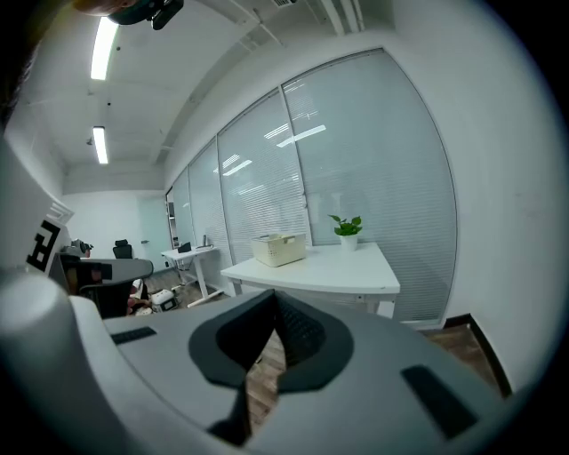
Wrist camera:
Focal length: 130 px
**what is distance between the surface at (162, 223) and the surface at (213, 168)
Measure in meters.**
about 3.12 m

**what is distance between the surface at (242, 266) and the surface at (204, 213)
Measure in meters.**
about 1.64 m

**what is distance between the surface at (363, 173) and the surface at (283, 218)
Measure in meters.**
about 0.74 m

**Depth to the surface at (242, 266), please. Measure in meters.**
about 0.78 m

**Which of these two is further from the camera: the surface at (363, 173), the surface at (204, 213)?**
the surface at (204, 213)

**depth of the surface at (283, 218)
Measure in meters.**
about 1.21 m

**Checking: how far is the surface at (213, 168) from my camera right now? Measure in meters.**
about 1.75 m

